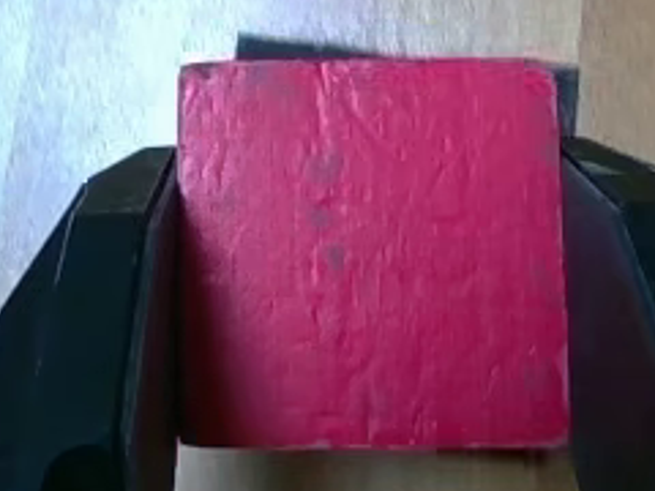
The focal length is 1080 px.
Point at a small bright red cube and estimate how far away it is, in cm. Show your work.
Location: (369, 252)
Edges: (371, 60), (375, 444)
Apparent span = sqrt((375 - 371)^2 + (444 - 60)^2) = 384 px
Physical span ≈ 4.1 cm
Depth = focal length * physical span / apparent span = 1080 * 4.1 / 384 = 11.5 cm
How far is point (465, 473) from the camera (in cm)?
14.3
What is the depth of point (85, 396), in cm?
8.4
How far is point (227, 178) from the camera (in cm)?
11.6
